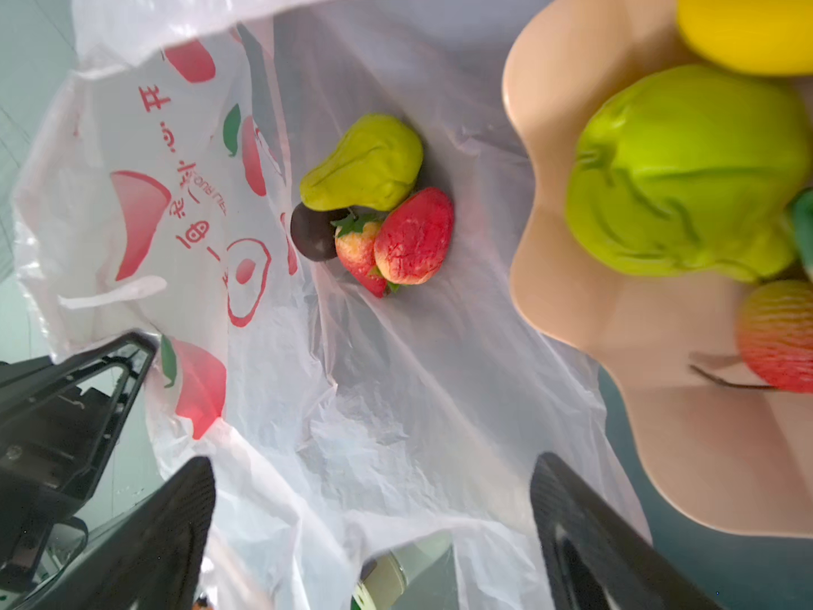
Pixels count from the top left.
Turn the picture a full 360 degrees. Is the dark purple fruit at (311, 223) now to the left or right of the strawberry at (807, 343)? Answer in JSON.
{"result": "left"}
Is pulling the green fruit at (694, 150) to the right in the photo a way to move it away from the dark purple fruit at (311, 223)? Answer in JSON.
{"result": "yes"}
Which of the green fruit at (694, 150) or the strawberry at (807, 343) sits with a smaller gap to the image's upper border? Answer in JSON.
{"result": "the green fruit"}
